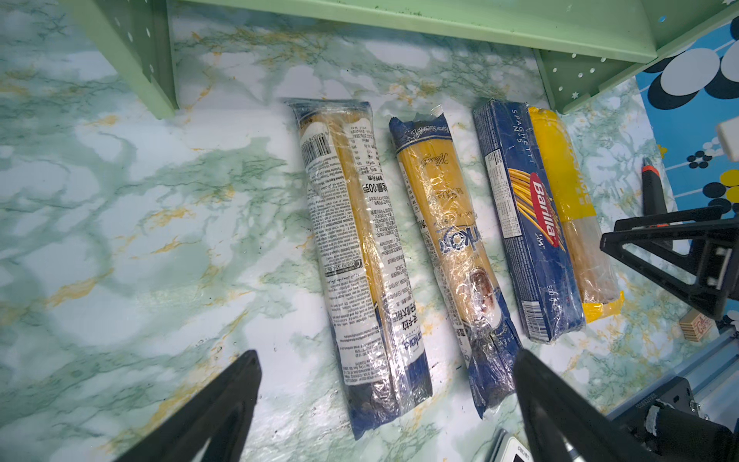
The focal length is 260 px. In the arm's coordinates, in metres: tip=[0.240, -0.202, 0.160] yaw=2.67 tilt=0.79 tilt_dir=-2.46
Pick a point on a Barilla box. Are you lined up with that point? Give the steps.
Barilla box: at (540, 265)
Where the gripper would land if it went straight down: (318, 316)
Error right in the image ~ 0.227 m
Error up in the image ~ 0.043 m
Image right, in the arm's axes = (cos(yaw), sin(yaw)) = (cos(2.67), sin(2.67)) = (-0.891, 0.454)
Image up, in the arm's axes = (-sin(yaw), cos(yaw)) = (-0.454, -0.891)
Move = error right * image right + error up * image up = 0.227 * (-0.891, 0.454) + 0.043 * (-0.454, -0.891) = (-0.222, 0.065) m
New position = tip + move = (0.240, -0.202) + (-0.222, 0.065) = (0.018, -0.137) m
Length of the move = sqrt((-0.222)**2 + 0.065**2) = 0.231 m
Lined up (within 0.02 m)? 0.231 >= 0.02, so no
